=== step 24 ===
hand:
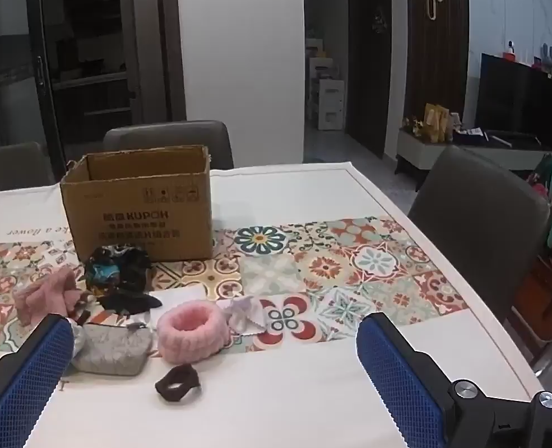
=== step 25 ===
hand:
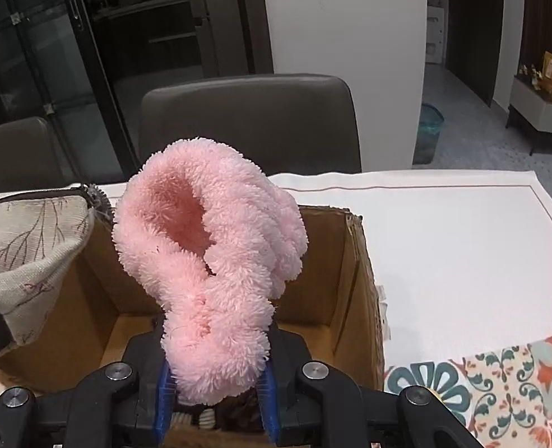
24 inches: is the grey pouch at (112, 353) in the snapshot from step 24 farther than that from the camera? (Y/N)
N.
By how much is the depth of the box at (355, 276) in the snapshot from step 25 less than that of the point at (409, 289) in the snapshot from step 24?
11.6 inches.
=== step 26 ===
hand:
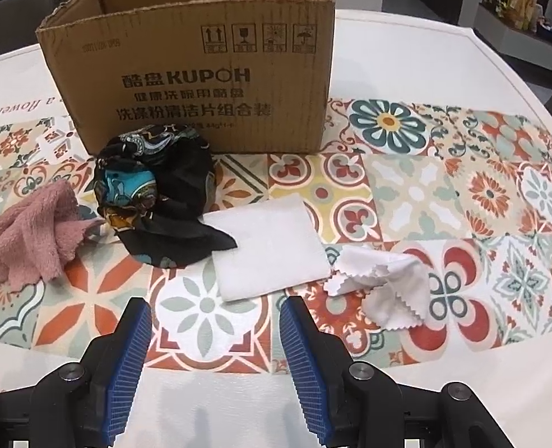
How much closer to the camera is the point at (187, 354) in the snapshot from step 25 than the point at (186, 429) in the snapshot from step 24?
8.8 inches.
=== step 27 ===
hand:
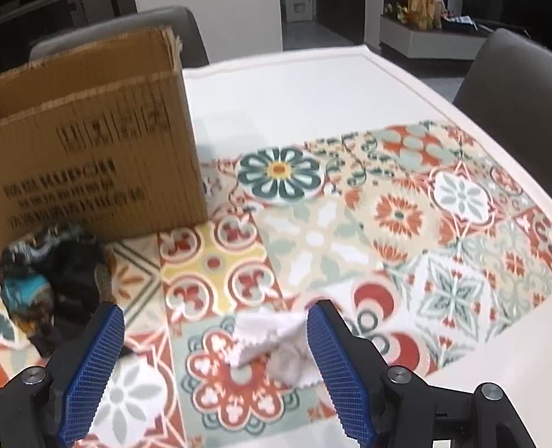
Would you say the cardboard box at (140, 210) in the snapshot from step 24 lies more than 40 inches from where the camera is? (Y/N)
N.
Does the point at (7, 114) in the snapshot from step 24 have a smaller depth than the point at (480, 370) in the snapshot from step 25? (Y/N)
N.
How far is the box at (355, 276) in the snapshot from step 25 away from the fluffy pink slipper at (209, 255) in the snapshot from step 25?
5.6 inches.
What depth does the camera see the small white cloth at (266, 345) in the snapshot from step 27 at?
8.5 inches.
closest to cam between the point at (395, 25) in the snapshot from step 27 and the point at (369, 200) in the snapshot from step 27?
The point at (369, 200) in the snapshot from step 27.
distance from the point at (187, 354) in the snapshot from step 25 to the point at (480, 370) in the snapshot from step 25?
12.5 inches.
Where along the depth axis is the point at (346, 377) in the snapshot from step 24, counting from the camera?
14.7 inches.
